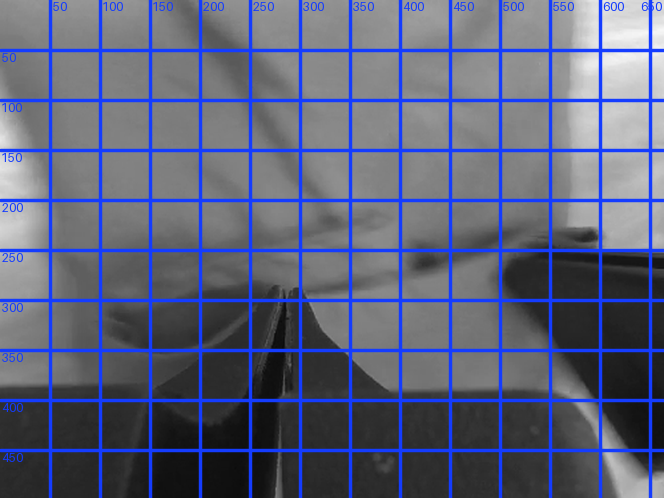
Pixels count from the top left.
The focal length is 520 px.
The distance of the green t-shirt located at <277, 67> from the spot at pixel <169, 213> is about 0.054 m.
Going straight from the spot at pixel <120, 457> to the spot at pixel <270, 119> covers 0.136 m.
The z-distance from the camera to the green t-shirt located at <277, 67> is 0.154 m.
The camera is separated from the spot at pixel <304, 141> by 0.164 m.
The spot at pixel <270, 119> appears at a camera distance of 0.156 m.
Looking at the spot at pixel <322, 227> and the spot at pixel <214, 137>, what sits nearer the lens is the spot at pixel <214, 137>.
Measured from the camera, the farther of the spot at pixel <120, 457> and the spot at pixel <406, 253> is the spot at pixel <406, 253>.
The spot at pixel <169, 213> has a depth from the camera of 0.143 m.
